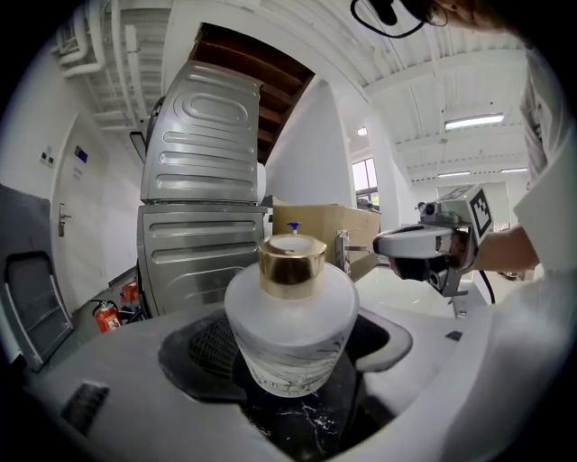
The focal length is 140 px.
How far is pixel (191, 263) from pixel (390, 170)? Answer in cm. ~211.2 centimetres
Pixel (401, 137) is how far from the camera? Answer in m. ~2.080 metres
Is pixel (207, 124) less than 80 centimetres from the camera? yes
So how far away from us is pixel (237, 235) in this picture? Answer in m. ~0.546 metres
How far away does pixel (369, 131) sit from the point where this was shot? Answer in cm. ~151.0 centimetres
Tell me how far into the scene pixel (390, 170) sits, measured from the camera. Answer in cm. ~140.1 centimetres
